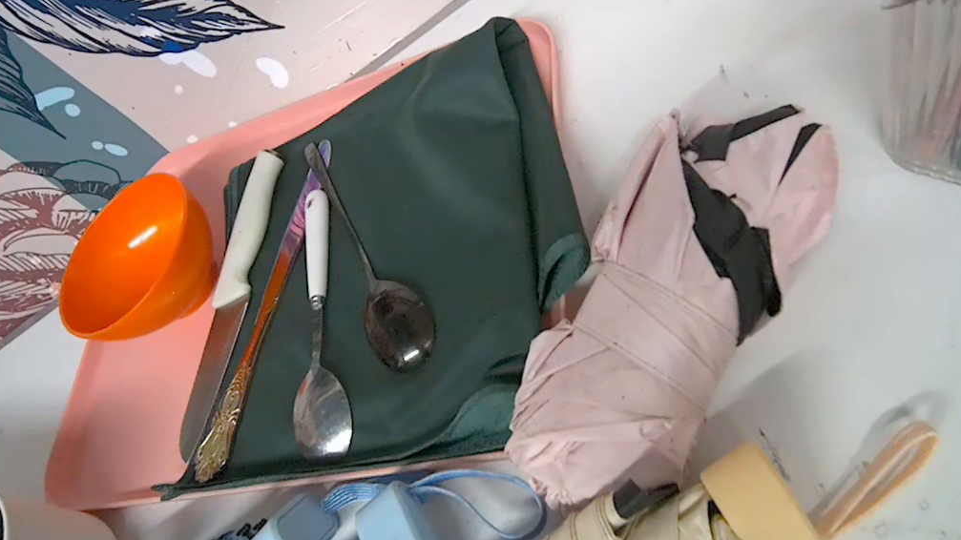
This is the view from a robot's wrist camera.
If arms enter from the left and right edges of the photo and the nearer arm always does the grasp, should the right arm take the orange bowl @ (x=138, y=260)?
no
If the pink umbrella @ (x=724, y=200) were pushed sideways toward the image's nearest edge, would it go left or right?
right
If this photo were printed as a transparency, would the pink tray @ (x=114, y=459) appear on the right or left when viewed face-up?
left
